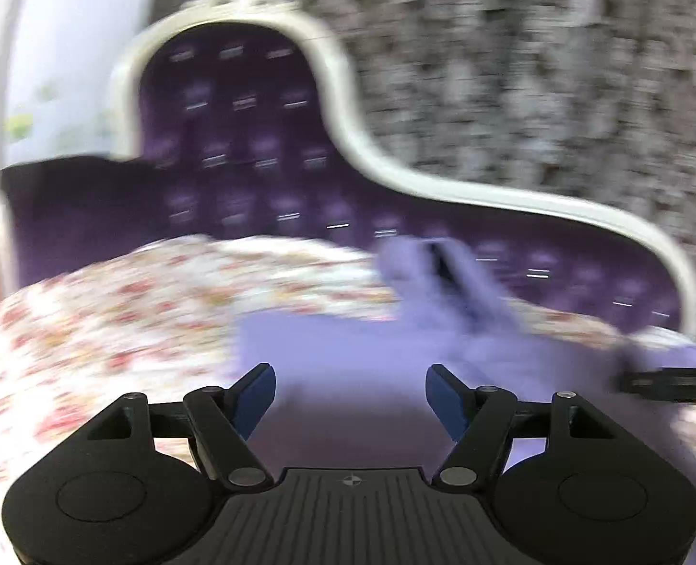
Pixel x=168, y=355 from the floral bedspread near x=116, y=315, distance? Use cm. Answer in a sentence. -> The floral bedspread near x=116, y=315 lies at a distance from pixel x=168, y=355 of about 10.5 cm.
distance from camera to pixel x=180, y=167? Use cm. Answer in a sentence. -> From the viewpoint of this photo, pixel x=180, y=167 is 59.0 cm away.
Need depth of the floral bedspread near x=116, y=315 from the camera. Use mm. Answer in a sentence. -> The z-distance from the camera to the floral bedspread near x=116, y=315 is 312 mm.
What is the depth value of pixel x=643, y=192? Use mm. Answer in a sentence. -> The camera sees pixel x=643, y=192 at a depth of 460 mm.
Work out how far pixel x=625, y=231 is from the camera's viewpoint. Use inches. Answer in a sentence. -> Along the camera's viewing axis, pixel x=625, y=231 is 18.9 in out.
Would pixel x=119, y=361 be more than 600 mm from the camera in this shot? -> no
